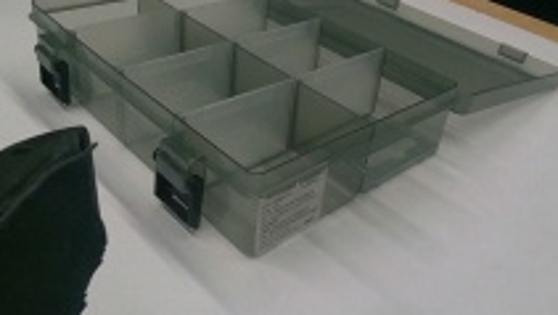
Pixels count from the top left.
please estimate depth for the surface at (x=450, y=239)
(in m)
0.248 metres.
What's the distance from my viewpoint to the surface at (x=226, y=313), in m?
0.208 metres.
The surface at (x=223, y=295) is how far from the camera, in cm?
21.4 centimetres.
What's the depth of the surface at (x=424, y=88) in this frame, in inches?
11.4 inches.
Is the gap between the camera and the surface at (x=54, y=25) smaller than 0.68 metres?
Yep.
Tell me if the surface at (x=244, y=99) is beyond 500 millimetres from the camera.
Nope.
